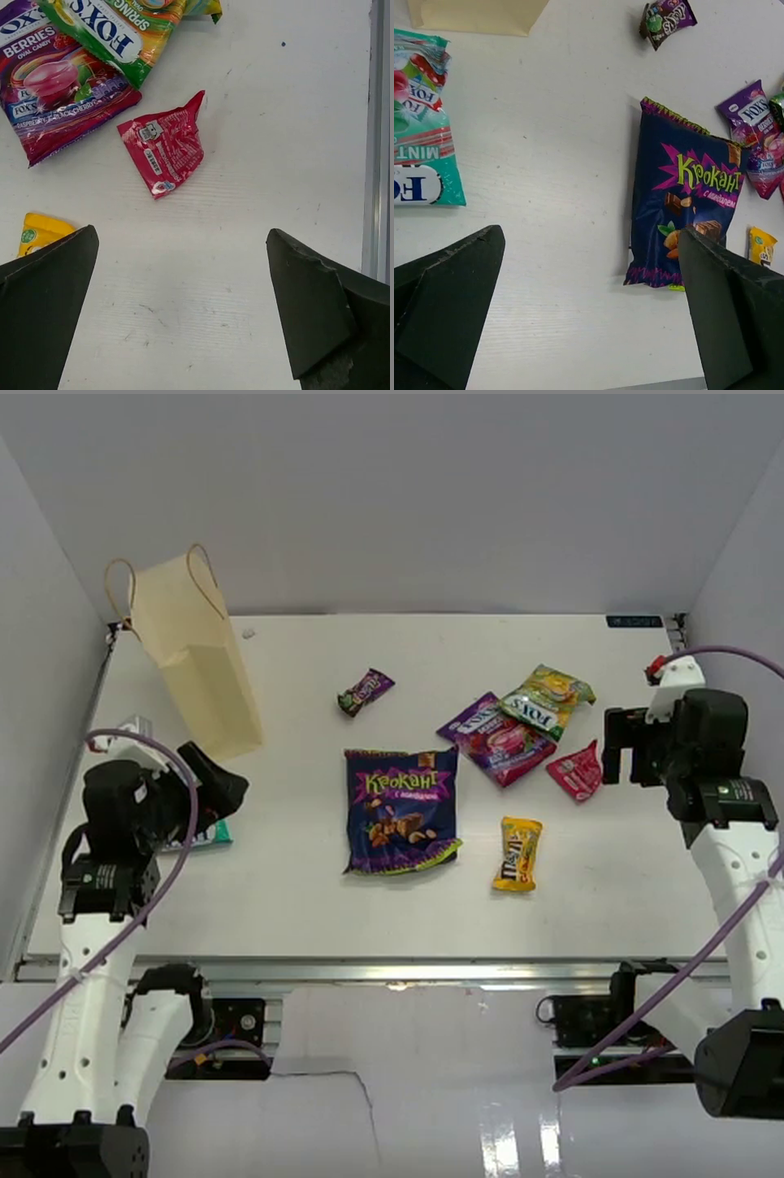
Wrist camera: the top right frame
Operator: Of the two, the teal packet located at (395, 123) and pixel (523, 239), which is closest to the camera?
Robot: Going with the teal packet located at (395, 123).
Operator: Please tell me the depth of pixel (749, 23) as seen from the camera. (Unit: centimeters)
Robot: Around 56.7 cm.
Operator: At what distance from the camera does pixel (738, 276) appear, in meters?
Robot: I'd estimate 0.085 m.
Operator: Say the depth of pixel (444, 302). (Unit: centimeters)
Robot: Approximately 9.8 cm.
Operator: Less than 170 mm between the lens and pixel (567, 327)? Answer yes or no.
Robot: no
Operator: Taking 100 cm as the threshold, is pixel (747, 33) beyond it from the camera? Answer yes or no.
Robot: no
